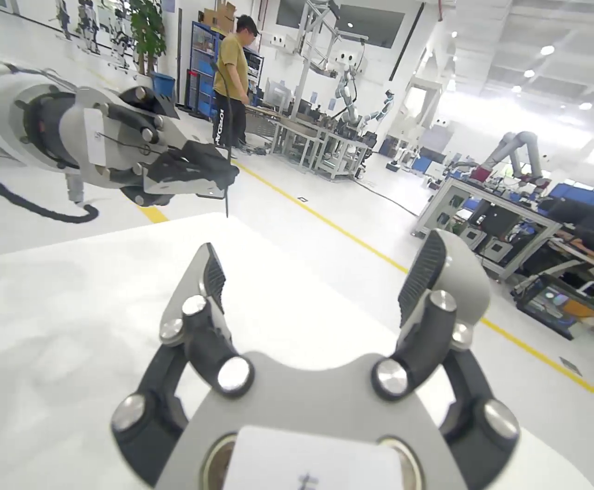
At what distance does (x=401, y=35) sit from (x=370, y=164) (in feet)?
10.148

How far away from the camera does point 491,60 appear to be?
15.528 feet

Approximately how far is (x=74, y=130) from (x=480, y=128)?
695.8cm

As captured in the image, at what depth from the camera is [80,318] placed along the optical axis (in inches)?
11.90

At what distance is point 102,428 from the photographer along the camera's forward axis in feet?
0.741

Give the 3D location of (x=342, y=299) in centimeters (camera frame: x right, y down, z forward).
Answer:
(6.9, 17.6, 52.1)

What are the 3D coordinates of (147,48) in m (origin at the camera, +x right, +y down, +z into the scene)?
(-3.135, -3.393, 3.868)

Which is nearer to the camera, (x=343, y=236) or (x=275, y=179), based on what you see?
(x=343, y=236)

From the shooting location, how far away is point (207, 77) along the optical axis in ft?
13.391

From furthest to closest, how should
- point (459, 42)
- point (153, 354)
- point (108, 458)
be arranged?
point (459, 42) > point (153, 354) > point (108, 458)

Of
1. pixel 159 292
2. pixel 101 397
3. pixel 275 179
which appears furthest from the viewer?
pixel 275 179

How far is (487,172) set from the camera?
2.751 meters

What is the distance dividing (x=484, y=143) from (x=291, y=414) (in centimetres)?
684.8

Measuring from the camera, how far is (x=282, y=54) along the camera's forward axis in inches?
181.43

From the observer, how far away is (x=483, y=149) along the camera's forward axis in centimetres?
506.0

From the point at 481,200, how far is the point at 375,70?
467.1 cm

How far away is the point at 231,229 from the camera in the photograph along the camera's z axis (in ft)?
2.020

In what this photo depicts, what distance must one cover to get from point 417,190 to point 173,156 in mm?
6223

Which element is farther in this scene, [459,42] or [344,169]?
[459,42]

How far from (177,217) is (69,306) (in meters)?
1.511

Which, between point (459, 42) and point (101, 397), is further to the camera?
point (459, 42)

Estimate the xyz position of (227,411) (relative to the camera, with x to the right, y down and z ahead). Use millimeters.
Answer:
(-21, 45, 51)

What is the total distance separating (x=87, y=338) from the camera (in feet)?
0.935
